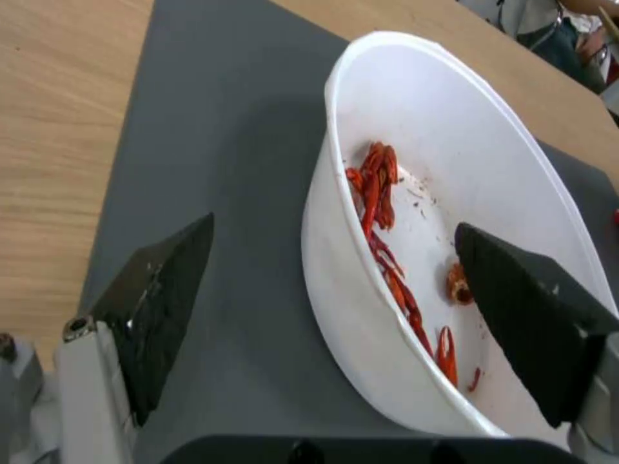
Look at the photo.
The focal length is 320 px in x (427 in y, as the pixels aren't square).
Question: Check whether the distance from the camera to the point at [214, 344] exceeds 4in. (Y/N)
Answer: Y.

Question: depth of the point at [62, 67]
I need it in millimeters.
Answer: It's 228mm away.

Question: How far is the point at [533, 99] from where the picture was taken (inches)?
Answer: Close to 24.7in.

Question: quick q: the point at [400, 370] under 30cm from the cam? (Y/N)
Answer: Y.

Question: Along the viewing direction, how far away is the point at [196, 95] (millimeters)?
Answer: 266mm.

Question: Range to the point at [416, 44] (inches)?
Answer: Roughly 10.3in from the viewpoint.

